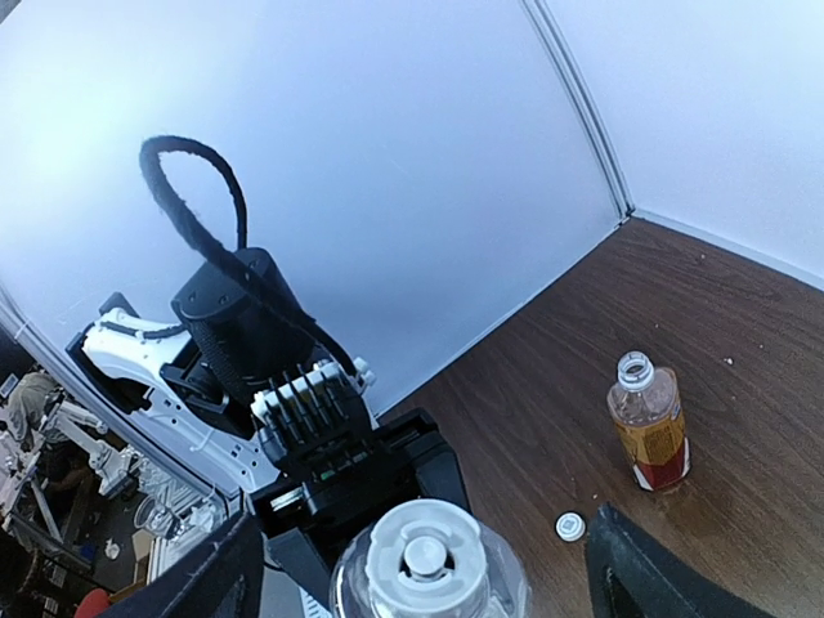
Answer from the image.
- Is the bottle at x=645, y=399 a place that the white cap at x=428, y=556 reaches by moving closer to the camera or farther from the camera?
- Farther.
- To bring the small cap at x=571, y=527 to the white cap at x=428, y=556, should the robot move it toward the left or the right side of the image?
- Left.
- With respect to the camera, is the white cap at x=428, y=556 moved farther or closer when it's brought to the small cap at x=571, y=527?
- Farther.
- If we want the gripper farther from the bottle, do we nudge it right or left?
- Left.
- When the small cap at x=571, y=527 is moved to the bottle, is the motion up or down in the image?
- Up.
